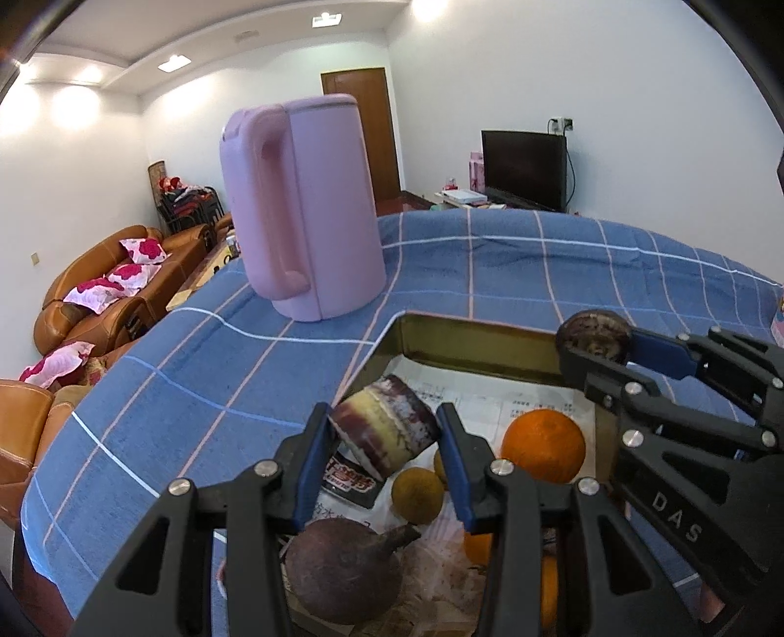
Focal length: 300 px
Keeping the dark purple beet-like root where it is, which way must the metal tray at (480, 338) be moved to reach it, right or left?
(a) left
(b) right
Answer: (a) left
in this photo, which way does the tall pink kettle have to slide to end up at the television: right or left?
(a) left
(b) right
Answer: (b) right
In the camera image, is the television up or down from the cut purple-and-cream root chunk?
(a) up
(b) down
Answer: (a) up
does moving the cut purple-and-cream root chunk to the television mean bringing it closer to the camera or farther from the camera?
(a) closer
(b) farther
Answer: (b) farther
Going by the photo, to move the cut purple-and-cream root chunk to where the television is, would you go right or left?
(a) right
(b) left
Answer: (a) right
The metal tray at (480, 338) is staying where it is; to get the dark purple beet-like root there, must it go farther from the camera or closer to it?
(a) closer
(b) farther
Answer: (b) farther
